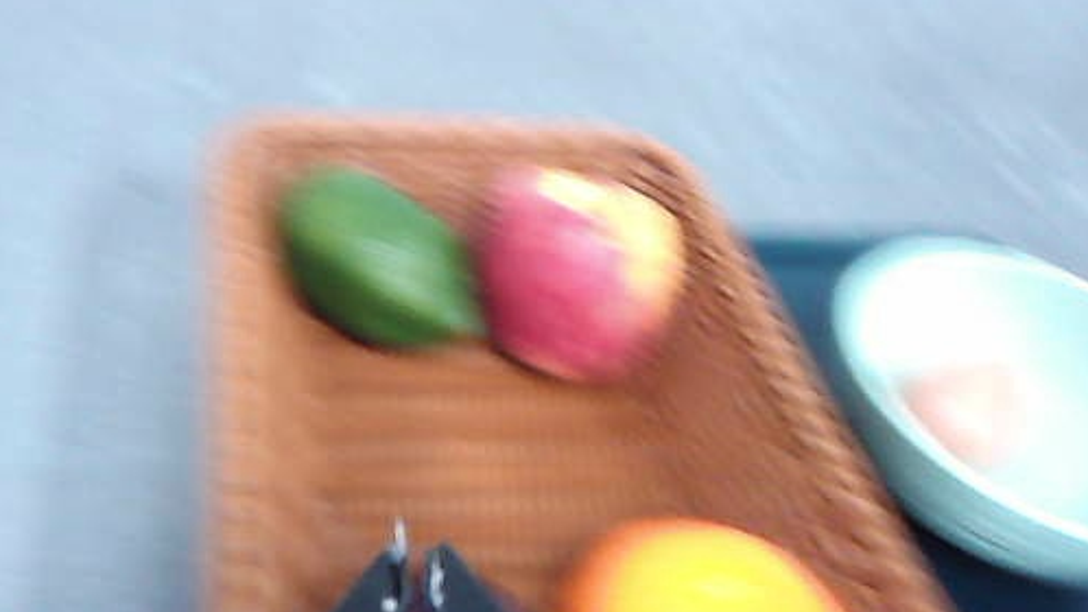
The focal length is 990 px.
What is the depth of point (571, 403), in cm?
38.7
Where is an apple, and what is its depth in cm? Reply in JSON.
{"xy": [580, 254], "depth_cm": 34.5}
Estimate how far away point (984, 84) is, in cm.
63.8
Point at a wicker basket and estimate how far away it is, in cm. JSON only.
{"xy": [337, 438], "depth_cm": 35.9}
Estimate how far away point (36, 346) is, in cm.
38.8
